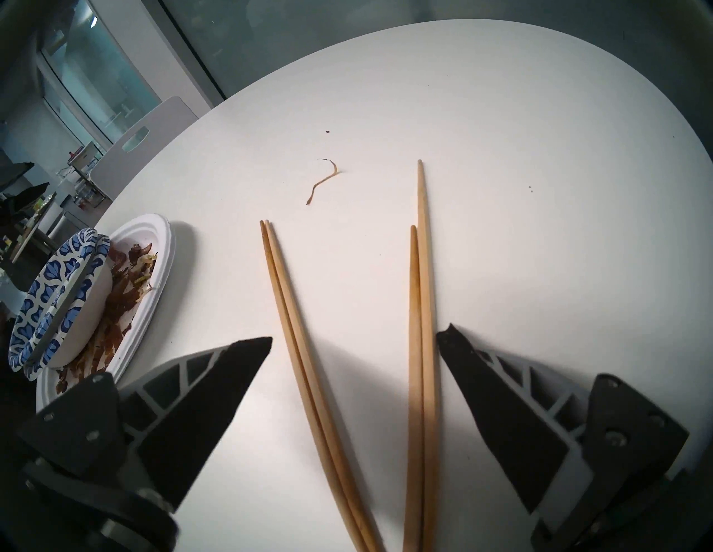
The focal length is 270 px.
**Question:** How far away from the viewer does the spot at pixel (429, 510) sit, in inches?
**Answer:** 3.4

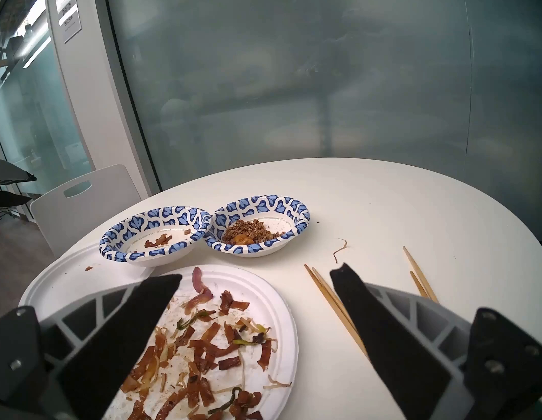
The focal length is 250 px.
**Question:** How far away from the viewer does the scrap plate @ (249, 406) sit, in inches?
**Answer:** 7.3

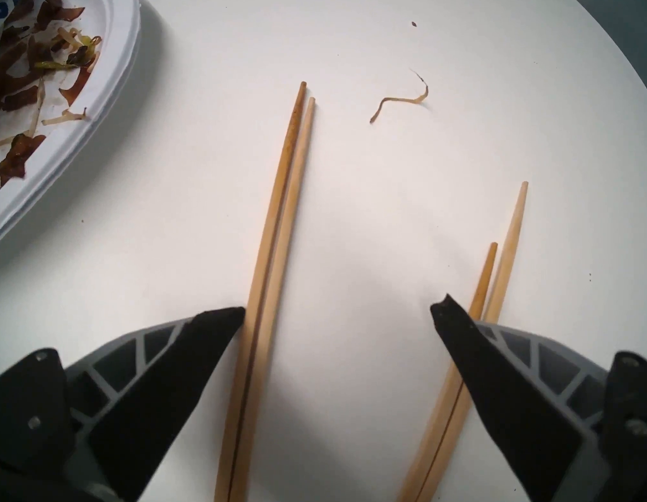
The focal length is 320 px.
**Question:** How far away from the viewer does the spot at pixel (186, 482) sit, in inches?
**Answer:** 4.2

